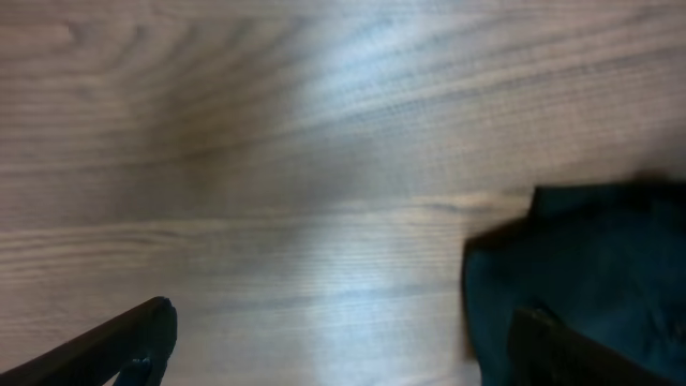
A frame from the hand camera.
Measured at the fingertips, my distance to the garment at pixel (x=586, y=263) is 231mm.
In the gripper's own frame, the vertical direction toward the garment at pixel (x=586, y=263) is down.
